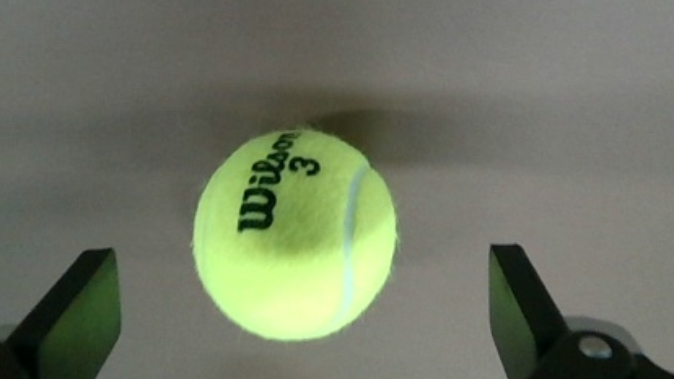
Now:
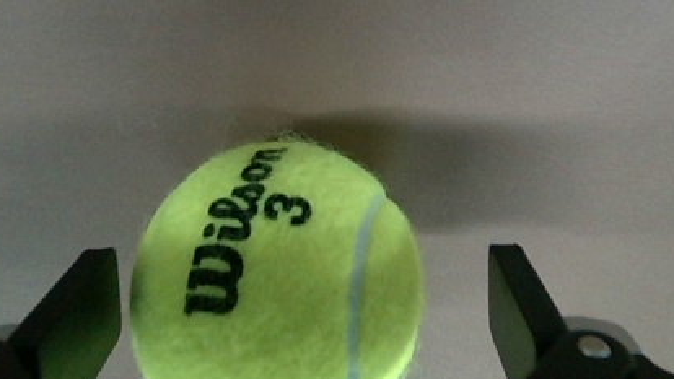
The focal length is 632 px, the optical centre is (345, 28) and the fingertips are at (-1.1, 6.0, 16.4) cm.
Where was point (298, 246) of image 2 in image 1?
[312, 188]
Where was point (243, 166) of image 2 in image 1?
[273, 142]
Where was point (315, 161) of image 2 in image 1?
[321, 140]
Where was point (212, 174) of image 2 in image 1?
[252, 148]
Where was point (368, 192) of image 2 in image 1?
[358, 161]
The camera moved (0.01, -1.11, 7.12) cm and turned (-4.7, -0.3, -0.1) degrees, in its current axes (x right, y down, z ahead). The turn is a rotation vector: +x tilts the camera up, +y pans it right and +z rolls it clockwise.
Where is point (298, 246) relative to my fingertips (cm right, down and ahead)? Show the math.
Same point in image 1: (312, 188)
Lens distortion: small
With the camera's turn undone = (312, 188) rotated by (4.7, 0.3, 0.1) degrees = (316, 134)
Disparity in y = 134 - 246 = -112 px
Pixels from centre = 134 - 28 = 106 px
Depth = (focal length * move down - pixels from centre * move ahead) / disparity = (632 * (-1.11) - 106 * 7.12) / (-112) = (-701.52 - 754.72) / (-112) = -1456.24 / (-112) = 13.0 cm
Right of the camera = (x - centre x) * depth / focal length = (298 - 345) * 13.0 / 632 = -1.0 cm
Down from the camera = (y - centre y) * depth / focal length = (246 - 28) * 13.0 / 632 = 4.5 cm
From the fingertips = (right, down, depth) - fingertips = (-1.0, 4.5, 13.0) - (-1.1, 6.0, 16.4) = (0.1, -1.5, -3.4) cm
If I closed now, would that point be between the fingertips? no
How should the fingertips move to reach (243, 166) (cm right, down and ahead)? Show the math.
Same point in image 1: (273, 142)
Lens distortion: small
With the camera's turn undone = (273, 142) rotated by (4.7, 0.3, 0.1) degrees = (277, 89)
Disparity in y = 89 - 166 = -77 px
Pixels from centre = 89 - 28 = 61 px
Depth = (focal length * move down - pixels from centre * move ahead) / disparity = (632 * (-1.11) - 61 * 7.12) / (-77) = (-701.52 - 434.32) / (-77) = -1135.84 / (-77) = 14.8 cm
Right of the camera = (x - centre x) * depth / focal length = (243 - 345) * 14.8 / 632 = -2.4 cm
Down from the camera = (y - centre y) * depth / focal length = (166 - 28) * 14.8 / 632 = 3.2 cm
From the fingertips = (right, down, depth) - fingertips = (-2.4, 3.2, 14.8) - (-1.1, 6.0, 16.4) = (-1.3, -2.8, -1.6) cm
If I closed now, would that point be between the fingertips? no
